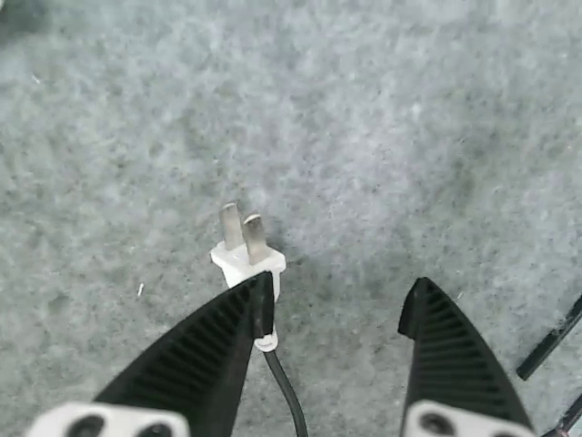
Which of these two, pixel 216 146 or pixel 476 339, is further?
pixel 216 146

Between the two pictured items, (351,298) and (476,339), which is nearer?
(476,339)

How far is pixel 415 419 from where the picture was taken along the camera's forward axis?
7.3 cm

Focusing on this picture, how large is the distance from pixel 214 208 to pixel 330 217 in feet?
0.125

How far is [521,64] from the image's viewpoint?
0.127 metres

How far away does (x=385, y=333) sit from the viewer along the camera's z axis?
159 mm

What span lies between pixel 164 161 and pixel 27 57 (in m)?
0.043

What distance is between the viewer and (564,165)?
0.143 m

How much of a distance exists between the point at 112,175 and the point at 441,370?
103 mm

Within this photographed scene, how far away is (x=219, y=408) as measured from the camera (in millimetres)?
86

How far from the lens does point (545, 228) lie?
0.152 metres

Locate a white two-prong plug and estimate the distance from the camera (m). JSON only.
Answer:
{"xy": [248, 262], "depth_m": 0.132}

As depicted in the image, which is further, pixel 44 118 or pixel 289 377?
pixel 289 377

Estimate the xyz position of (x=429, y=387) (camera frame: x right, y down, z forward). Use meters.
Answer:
(0.026, 0.034, 0.083)

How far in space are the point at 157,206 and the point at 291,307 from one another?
2.31 inches

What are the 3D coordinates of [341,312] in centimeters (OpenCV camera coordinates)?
(1.5, 3.5, 15.3)

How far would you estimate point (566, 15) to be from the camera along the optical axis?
0.405 feet

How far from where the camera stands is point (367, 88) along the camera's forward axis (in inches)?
4.83
